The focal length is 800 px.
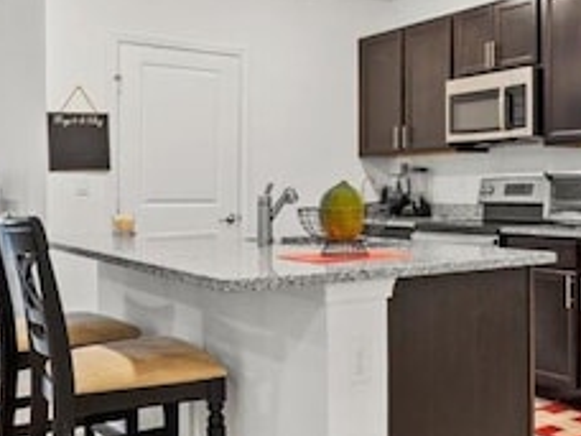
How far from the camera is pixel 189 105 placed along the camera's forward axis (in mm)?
5411

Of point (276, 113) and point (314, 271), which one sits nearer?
point (314, 271)

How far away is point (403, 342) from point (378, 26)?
14.6 feet

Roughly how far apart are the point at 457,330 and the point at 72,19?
140 inches

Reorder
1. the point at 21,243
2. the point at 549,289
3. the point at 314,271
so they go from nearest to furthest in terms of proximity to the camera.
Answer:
the point at 314,271 → the point at 21,243 → the point at 549,289

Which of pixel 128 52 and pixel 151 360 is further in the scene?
pixel 128 52

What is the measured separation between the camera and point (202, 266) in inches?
87.0

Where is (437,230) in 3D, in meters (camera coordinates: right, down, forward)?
(0.93, 0.08, 4.96)

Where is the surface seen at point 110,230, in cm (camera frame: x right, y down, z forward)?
(-107, 7, 519)

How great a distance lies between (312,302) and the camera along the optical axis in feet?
6.83

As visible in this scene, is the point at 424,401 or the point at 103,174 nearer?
the point at 424,401

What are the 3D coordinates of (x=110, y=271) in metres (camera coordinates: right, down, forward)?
(-0.77, 0.23, 3.72)

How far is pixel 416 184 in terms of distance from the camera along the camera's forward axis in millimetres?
5996

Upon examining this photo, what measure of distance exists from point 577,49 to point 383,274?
109 inches

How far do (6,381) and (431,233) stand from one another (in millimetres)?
2908

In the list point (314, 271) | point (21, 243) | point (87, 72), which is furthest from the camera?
point (87, 72)

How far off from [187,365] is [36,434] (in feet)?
1.61

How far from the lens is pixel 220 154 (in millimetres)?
5554

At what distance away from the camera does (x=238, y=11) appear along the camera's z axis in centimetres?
557

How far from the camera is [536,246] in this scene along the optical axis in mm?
4124

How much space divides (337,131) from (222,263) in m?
3.87

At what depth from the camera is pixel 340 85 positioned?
6.04 meters

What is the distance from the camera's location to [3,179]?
630 cm
